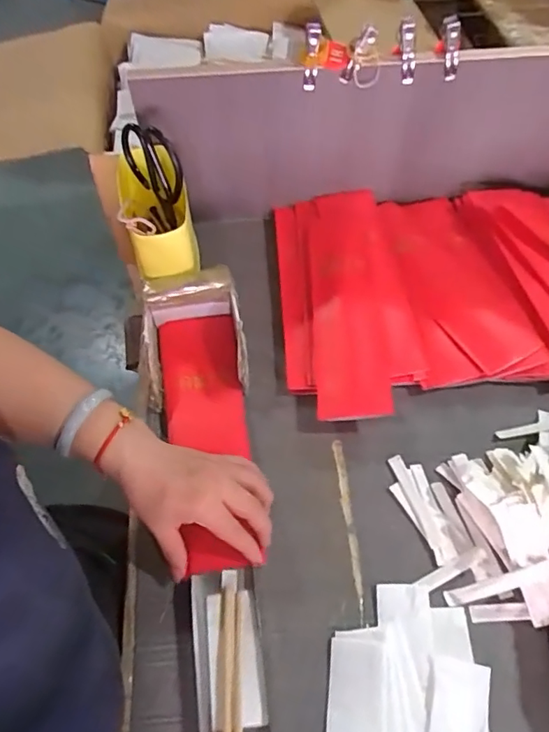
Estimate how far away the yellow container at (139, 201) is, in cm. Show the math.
Edges: (138, 146), (165, 278)
True size ≈ 15.3 cm
Size in pixels = sqrt((165 - 138)^2 + (278 - 146)^2) = 135 px
Focal length ≈ 520 px
Depth = focal length * true size / size in pixels = 520 * 15.3 / 135 = 58.9 cm
